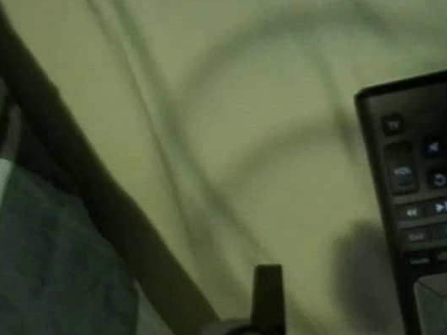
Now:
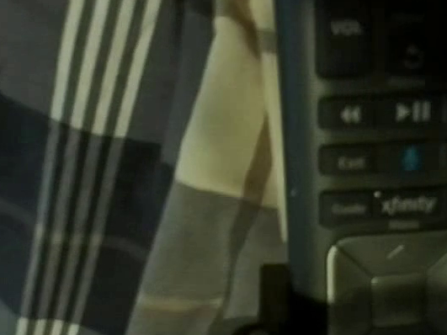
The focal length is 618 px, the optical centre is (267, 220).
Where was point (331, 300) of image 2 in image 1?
moved
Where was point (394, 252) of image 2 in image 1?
moved
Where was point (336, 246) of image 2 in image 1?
moved
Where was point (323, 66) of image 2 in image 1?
moved
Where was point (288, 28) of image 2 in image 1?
moved
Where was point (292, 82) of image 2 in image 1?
moved
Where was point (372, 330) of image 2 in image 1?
moved
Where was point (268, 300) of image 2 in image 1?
on the gripper
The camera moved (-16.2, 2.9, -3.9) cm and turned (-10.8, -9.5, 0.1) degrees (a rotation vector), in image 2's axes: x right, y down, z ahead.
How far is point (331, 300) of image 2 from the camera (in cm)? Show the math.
Same point in image 1: it moved, so can't triangulate
Estimated depth ≈ 13.7 cm
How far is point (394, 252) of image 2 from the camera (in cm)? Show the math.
Same point in image 1: it moved, so can't triangulate
Estimated depth ≈ 13.5 cm
